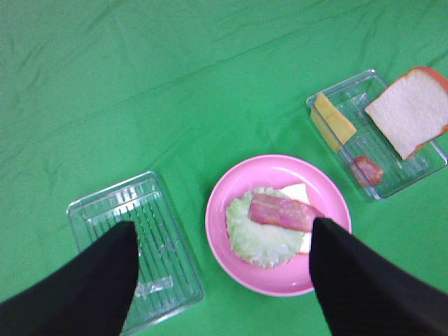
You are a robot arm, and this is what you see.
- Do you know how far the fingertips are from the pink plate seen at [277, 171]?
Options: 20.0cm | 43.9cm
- 43.9cm
